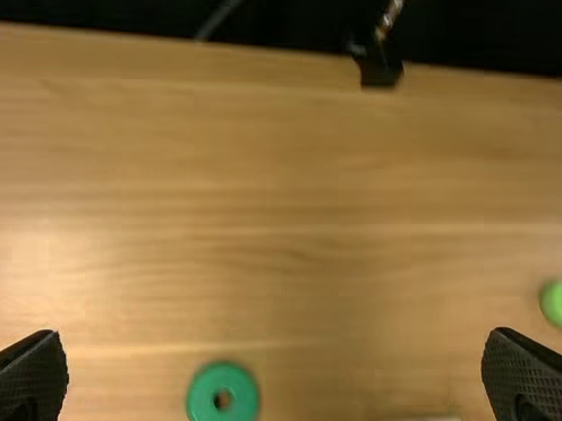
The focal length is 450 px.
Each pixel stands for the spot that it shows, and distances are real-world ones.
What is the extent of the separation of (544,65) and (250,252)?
64.6 cm

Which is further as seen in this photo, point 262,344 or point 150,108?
point 150,108

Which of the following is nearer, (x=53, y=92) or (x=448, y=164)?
(x=53, y=92)

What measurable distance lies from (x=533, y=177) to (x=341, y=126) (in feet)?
0.827

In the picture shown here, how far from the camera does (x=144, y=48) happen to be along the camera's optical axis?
50.0 cm

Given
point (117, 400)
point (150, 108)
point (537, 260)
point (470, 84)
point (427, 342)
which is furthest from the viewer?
point (470, 84)

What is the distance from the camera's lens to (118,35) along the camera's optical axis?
0.500 metres

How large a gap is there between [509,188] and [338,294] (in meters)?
0.268

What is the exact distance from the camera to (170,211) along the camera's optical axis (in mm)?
425

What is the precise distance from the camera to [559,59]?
2.439ft

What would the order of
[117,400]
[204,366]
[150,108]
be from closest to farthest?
1. [117,400]
2. [204,366]
3. [150,108]

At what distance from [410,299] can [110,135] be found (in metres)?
0.343

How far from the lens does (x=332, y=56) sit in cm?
58.4

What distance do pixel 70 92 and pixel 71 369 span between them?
277mm

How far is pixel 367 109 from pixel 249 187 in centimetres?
18.8

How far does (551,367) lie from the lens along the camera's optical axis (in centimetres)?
6.9

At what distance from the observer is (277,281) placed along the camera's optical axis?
42.0cm

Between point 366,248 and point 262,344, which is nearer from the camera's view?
point 262,344

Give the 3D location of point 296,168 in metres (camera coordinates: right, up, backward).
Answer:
(0.016, 0.046, -0.478)

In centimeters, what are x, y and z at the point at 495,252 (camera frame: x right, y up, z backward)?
(23.6, -4.7, -49.2)

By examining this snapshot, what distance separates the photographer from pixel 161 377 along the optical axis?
1.186 feet

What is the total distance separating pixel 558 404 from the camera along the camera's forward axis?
0.064 metres

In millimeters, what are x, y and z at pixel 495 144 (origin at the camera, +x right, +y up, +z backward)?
(271, 84, -564)
